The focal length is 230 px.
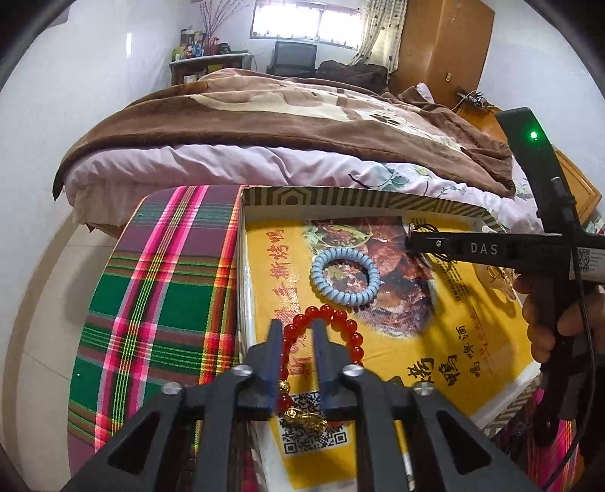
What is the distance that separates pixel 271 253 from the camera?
0.619 feet

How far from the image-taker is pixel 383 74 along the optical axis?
1.639 m

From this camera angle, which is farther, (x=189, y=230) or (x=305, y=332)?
(x=189, y=230)

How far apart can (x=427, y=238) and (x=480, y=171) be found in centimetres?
82.9

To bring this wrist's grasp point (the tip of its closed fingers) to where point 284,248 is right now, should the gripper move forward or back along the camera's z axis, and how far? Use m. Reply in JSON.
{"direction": "forward", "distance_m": 0.064}

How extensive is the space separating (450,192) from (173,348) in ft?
1.921

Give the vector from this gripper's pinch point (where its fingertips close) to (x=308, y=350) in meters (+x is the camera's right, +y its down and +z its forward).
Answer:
(0.006, 0.019, 0.011)

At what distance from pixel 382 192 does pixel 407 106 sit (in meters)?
1.594

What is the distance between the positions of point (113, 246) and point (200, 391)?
1.061 m

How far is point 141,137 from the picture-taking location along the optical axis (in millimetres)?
348

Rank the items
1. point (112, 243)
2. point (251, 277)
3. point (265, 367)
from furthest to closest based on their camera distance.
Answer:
point (112, 243), point (251, 277), point (265, 367)

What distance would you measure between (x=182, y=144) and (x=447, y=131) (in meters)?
1.426

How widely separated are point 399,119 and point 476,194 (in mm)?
615

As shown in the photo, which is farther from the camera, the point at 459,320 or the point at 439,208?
the point at 439,208

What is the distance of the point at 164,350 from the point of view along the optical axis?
128 mm

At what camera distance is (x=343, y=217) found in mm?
228

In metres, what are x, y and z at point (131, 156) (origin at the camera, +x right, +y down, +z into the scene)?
(-0.336, -0.215, 0.335)

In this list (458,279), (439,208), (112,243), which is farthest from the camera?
(112,243)

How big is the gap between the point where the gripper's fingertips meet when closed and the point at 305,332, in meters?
0.021

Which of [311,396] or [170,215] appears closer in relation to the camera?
[311,396]

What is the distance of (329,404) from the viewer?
6.4 centimetres

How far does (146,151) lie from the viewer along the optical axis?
348 millimetres

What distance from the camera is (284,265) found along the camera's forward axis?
0.182 metres

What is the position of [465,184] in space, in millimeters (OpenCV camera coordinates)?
(450, -218, 487)

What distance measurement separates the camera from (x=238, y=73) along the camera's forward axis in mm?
1129

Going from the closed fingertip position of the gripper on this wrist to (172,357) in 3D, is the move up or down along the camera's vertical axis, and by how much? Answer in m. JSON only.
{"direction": "down", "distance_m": 0.025}

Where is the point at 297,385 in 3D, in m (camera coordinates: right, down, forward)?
(-0.002, 0.072, 0.126)
